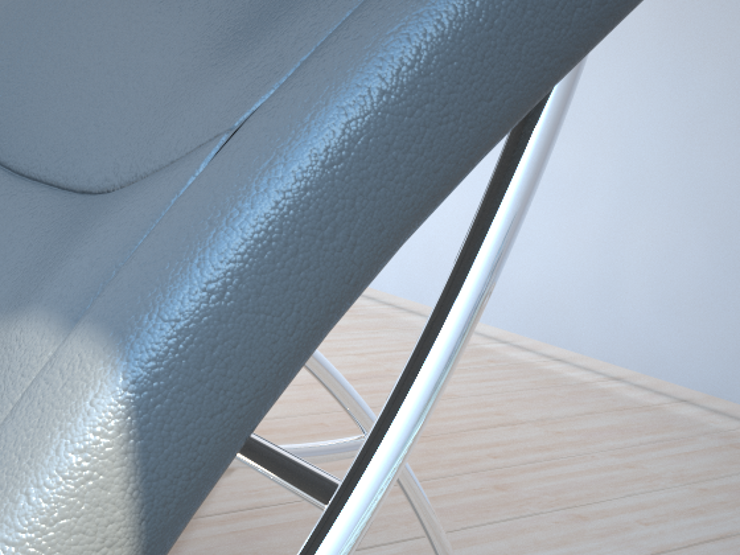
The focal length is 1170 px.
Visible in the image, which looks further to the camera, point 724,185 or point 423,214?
point 724,185

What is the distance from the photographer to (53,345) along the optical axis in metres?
0.53

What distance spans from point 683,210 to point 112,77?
2.91m

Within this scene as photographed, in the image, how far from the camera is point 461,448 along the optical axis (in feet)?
9.21

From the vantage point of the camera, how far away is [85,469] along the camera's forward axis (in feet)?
1.52

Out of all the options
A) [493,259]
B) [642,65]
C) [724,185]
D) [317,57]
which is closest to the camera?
[317,57]

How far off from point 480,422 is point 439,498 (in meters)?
0.63

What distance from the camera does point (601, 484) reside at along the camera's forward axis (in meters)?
2.65

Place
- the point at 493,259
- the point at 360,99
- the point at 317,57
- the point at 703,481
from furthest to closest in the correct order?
the point at 703,481 → the point at 493,259 → the point at 317,57 → the point at 360,99

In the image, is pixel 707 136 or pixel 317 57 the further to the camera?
pixel 707 136

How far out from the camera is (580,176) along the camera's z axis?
3785mm

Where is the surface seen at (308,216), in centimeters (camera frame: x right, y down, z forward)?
(-3, -3, 50)

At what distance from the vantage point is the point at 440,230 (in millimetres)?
4309

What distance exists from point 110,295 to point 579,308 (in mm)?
3382

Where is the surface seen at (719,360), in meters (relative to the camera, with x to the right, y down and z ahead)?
(0.99, 0.24, 3.39)

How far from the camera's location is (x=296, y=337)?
19.9 inches

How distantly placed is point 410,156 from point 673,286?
3.12m

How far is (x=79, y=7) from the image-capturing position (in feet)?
2.94

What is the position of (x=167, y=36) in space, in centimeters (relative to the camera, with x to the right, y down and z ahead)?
(-13, -16, 77)

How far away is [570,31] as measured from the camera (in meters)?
0.55

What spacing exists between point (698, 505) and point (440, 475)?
0.56 m

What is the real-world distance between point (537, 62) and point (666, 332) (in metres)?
3.11

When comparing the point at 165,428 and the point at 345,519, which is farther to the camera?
the point at 345,519
